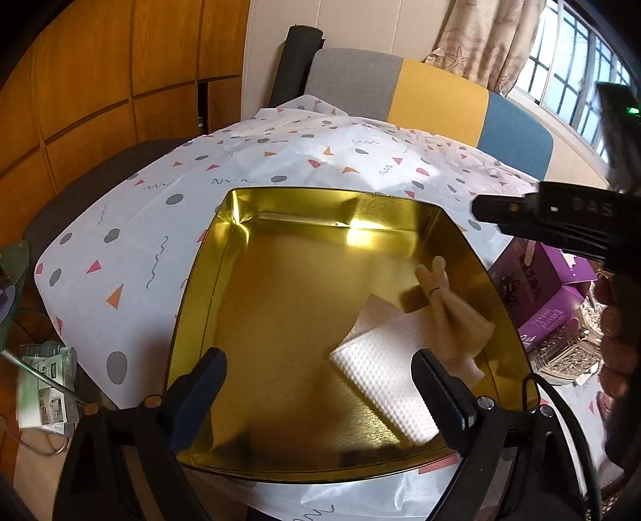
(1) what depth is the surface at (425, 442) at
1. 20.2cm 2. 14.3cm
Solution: 2
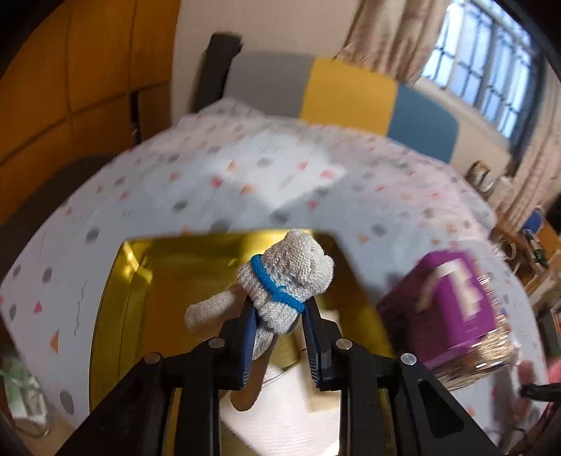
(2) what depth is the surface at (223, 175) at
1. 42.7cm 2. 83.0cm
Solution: 1
